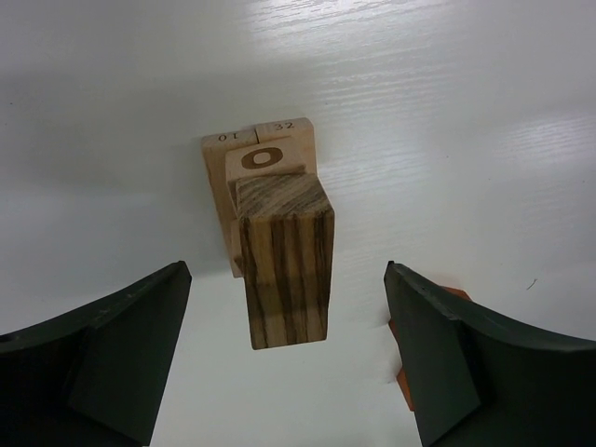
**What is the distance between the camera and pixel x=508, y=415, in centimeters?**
6.4 centimeters

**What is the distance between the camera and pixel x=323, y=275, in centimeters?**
12.4 centimeters

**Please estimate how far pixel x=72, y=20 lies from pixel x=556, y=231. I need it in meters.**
0.287 meters

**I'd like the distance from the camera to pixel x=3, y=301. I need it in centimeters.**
19.1 centimeters

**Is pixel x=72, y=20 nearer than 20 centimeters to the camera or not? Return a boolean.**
true

